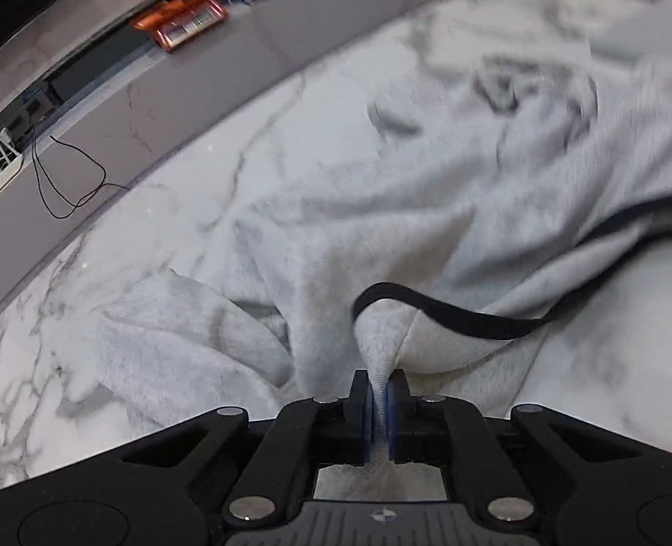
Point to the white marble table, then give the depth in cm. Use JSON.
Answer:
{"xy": [138, 248], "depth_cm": 39.9}

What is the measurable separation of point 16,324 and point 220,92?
1172 mm

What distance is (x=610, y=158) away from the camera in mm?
199

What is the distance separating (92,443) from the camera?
0.913ft

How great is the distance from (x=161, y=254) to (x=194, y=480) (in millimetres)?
344

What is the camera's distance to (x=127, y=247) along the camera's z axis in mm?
409

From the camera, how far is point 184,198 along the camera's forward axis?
42.3 cm

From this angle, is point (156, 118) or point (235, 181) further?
point (156, 118)

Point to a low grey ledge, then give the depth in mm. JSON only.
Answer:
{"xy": [150, 77], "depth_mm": 1224}

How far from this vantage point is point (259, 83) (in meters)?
1.44

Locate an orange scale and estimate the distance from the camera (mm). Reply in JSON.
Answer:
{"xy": [184, 14], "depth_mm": 1210}

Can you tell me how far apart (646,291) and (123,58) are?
5.611ft

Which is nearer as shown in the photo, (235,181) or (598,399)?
(598,399)

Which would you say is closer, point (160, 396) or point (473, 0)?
point (160, 396)

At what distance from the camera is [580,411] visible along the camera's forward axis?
7.35 inches

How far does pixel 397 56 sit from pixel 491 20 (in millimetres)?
140

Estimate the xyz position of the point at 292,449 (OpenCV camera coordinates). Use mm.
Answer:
(-9, 34, 81)

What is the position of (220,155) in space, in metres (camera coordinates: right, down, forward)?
(-0.125, -0.125, 0.449)

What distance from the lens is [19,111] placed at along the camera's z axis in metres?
1.21

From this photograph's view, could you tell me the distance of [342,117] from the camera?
1.359 feet
